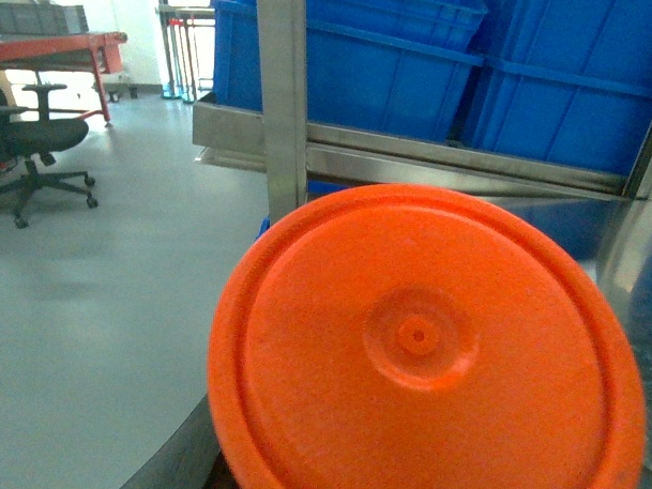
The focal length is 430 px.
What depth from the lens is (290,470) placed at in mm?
63

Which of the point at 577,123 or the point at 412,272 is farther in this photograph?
the point at 577,123

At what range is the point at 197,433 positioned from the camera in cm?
7.3

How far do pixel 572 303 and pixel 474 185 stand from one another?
71.0 centimetres

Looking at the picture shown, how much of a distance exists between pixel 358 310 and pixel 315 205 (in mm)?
19

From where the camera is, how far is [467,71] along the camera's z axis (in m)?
0.766

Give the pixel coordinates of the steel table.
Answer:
[624,232]

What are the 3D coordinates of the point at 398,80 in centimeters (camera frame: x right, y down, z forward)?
(13.0, -29.4, 77.5)

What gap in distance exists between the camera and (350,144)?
749 mm

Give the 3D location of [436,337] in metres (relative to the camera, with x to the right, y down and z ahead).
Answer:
(0.018, 0.015, 0.069)

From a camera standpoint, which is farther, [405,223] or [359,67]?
[359,67]

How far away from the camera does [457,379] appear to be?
0.068 metres

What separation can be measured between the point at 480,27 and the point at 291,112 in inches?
15.85

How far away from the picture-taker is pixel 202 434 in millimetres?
72

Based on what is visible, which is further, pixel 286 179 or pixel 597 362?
pixel 286 179

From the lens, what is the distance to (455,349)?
0.069 m

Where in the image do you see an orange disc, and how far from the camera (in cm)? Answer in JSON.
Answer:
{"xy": [421, 351], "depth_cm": 6.9}

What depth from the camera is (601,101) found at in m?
0.731

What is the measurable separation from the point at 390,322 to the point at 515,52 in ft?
2.524
